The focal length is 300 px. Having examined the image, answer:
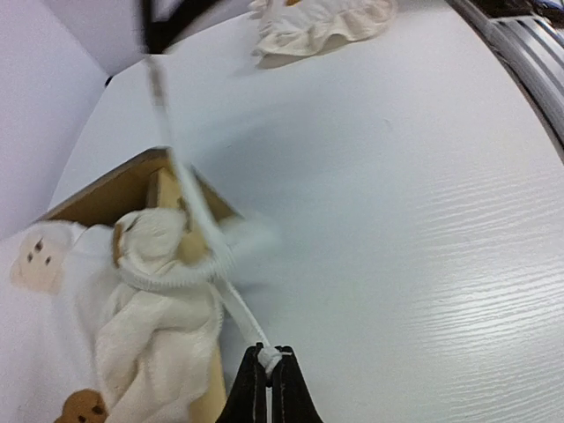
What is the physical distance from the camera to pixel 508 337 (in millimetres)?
137

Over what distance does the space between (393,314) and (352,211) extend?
0.275 ft

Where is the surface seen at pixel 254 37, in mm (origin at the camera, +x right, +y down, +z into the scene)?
(-31, -269, 427)

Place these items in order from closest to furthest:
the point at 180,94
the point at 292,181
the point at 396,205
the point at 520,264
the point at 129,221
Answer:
the point at 129,221, the point at 520,264, the point at 396,205, the point at 292,181, the point at 180,94

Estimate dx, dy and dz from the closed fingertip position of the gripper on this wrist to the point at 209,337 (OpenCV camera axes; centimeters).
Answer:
(-2.7, 0.2, 2.2)

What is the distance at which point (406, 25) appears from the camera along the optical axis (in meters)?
0.315

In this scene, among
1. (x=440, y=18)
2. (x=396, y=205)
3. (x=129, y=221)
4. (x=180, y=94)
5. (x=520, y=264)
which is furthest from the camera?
(x=180, y=94)

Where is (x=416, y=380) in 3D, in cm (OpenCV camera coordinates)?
(8.8, 10.8, 14.9)

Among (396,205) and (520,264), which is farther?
(396,205)

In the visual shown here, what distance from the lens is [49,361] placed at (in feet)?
0.282

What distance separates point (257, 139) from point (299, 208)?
0.321 ft

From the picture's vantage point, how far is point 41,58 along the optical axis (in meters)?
0.461

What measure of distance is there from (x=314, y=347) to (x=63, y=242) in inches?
6.42

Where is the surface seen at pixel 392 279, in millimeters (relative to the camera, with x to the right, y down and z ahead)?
(80, 50, 187)

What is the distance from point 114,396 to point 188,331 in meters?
0.042

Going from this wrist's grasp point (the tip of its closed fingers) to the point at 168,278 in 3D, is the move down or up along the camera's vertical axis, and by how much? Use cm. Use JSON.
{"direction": "up", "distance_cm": 2.3}

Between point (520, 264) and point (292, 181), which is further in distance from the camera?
point (292, 181)

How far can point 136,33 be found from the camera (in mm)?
573

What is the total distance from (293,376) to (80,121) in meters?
0.707

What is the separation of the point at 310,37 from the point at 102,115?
0.437 metres

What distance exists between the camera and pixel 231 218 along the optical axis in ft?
0.818

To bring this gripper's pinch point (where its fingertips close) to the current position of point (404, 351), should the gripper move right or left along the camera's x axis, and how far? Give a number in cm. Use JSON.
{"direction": "right", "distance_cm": 8.3}

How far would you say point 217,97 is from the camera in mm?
372

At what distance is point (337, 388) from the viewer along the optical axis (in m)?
0.166

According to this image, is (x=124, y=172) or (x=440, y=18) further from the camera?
(x=440, y=18)

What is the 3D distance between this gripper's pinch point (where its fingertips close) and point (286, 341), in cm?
10.9

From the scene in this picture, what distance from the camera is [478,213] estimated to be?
18.2cm
